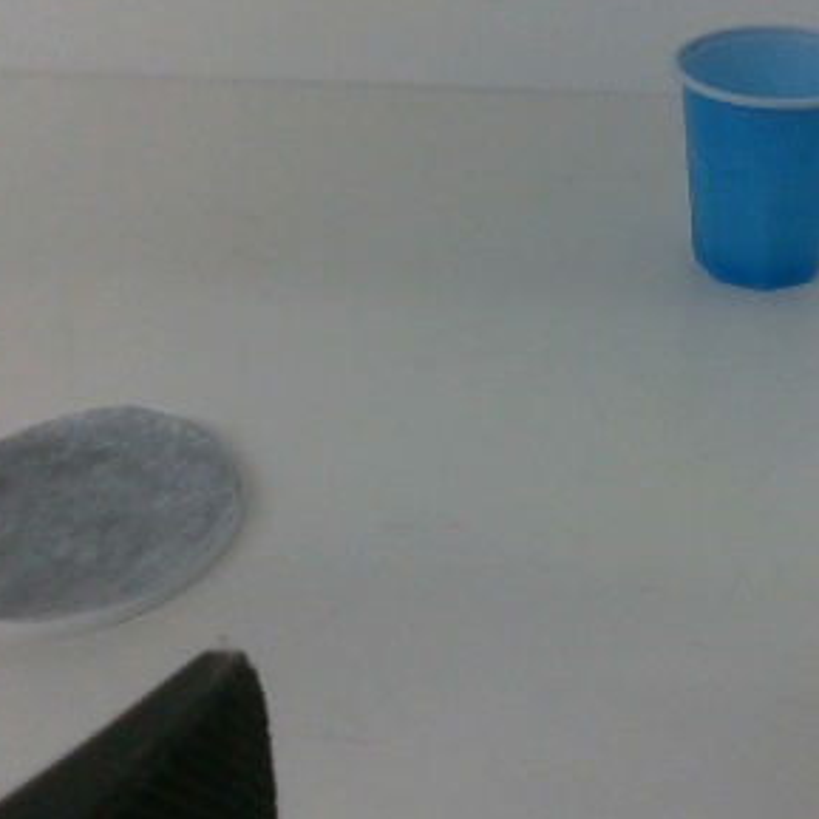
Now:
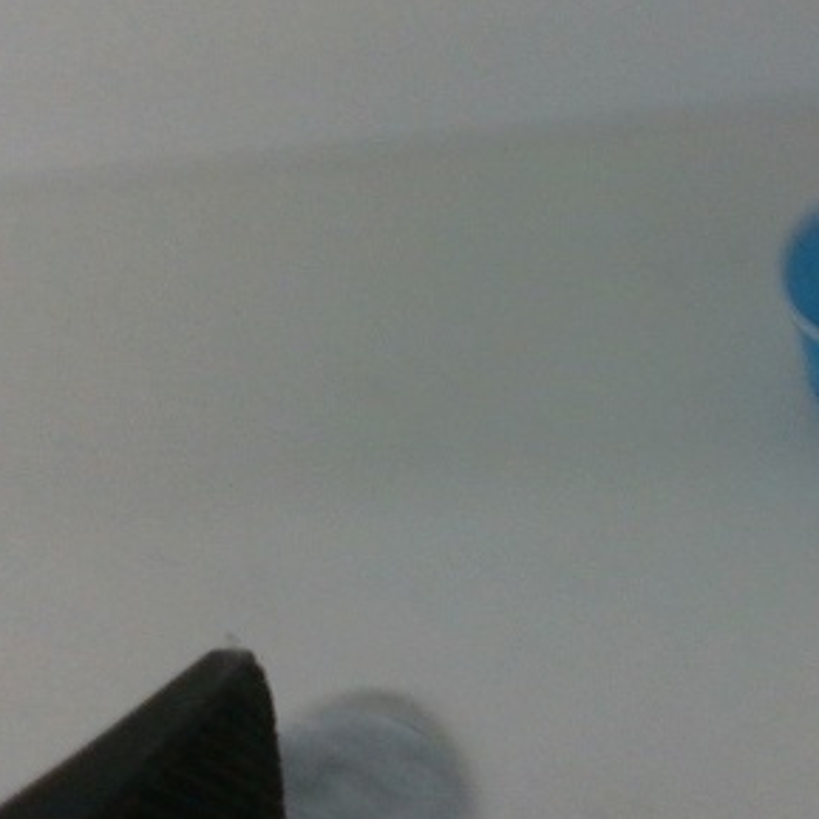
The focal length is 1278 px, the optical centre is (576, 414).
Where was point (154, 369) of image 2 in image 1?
[17, 196]
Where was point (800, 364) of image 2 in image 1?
[686, 244]
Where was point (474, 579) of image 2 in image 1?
[304, 347]
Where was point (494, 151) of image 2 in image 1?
[416, 106]
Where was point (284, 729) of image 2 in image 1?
[43, 432]
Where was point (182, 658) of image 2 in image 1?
out of view
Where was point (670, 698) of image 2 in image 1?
[496, 444]
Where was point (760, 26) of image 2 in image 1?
[685, 6]
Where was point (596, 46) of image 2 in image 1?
[530, 2]
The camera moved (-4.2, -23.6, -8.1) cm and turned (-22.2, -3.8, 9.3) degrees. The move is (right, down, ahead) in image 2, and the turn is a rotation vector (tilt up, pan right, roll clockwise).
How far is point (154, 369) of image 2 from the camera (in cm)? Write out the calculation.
Match in image 1: (17, 196)
Lens distortion: small
Corrected for the turn = (17, 196) rotated by (22.2, 3.8, -9.3) degrees = (-28, -257)
Parallax in y = -257 − 369 = -626 px
Pixels from centre = -257 − 414 = -671 px
Depth = (focal length × move down − pixels from centre × move ahead) / parallax = (1278 × (-23.6) − (-671) × (-8.1)) / (-626) = (-30160.8 − 5435.1) / (-626) = -35595.9 / (-626) = 56.9 cm
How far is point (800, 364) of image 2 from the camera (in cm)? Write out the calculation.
Match in image 1: (686, 244)
Lens distortion: small
Corrected for the turn = (686, 244) rotated by (22.2, 3.8, -9.3) degrees = (717, -346)
Parallax in y = -346 − 364 = -710 px
Pixels from centre = -346 − 414 = -760 px
Depth = (focal length × move down − pixels from centre × move ahead) / parallax = (1278 × (-23.6) − (-760) × (-8.1)) / (-710) = (-30160.8 − 6156) / (-710) = -36316.8 / (-710) = 51.2 cm
